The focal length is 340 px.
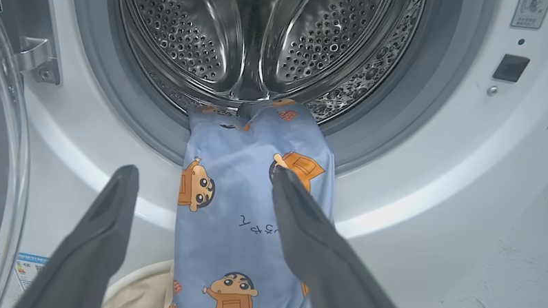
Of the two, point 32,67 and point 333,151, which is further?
point 333,151

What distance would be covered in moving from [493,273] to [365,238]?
0.54 meters

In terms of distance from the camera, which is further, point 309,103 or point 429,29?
point 309,103

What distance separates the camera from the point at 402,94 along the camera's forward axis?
13.14 inches

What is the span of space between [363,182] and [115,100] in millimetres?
264

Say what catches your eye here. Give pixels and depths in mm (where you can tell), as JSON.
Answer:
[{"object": "steel drum", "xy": [252, 3]}, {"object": "grey gasket", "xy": [100, 78], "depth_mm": 278}]

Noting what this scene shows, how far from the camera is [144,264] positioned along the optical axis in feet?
1.34

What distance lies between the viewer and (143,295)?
37.8 cm

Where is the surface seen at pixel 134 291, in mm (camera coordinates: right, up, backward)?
(-156, -156, -367)

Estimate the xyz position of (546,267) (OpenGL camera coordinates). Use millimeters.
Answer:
(594, -248, -828)

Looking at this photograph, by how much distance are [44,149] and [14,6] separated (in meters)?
0.14

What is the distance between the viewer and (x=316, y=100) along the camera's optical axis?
0.43 m

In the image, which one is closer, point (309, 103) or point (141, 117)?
point (141, 117)

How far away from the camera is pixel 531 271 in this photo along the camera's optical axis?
0.81m

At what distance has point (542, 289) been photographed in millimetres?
773

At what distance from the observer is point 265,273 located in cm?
34.4

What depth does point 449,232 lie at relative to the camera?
0.40m

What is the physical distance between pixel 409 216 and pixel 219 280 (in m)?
0.21
